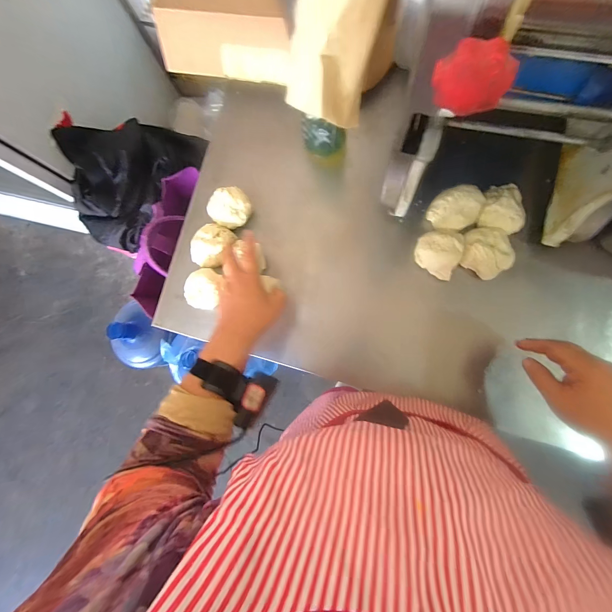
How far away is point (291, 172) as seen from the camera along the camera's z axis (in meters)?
0.54

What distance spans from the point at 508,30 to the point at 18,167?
0.98 m

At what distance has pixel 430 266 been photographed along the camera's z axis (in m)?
0.46

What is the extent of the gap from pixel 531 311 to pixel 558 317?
4.2 centimetres

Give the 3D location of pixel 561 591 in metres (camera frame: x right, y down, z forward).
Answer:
(0.217, 0.243, 0.257)

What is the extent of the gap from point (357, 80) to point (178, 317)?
44.7 cm

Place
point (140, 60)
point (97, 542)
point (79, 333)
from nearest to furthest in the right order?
point (97, 542) < point (140, 60) < point (79, 333)

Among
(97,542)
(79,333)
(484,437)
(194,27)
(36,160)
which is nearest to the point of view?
(97,542)

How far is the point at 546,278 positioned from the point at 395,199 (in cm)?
27.2

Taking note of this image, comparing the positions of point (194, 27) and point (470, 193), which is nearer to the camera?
point (470, 193)

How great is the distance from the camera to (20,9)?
0.69 m

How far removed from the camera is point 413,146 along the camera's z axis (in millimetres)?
332

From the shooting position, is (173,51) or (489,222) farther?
(173,51)

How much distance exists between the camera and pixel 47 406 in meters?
1.45

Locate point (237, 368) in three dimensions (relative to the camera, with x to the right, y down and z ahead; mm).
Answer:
(-85, 79, 379)

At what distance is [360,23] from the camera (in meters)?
0.24

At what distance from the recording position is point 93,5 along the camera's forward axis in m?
0.80

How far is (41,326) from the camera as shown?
1462 millimetres

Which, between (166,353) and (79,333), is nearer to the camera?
(166,353)

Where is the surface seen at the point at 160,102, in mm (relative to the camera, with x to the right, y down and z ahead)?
(-491, -683, 1032)

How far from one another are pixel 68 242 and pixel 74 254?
6.2cm

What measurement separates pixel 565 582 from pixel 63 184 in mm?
1181

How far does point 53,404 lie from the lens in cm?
144.4
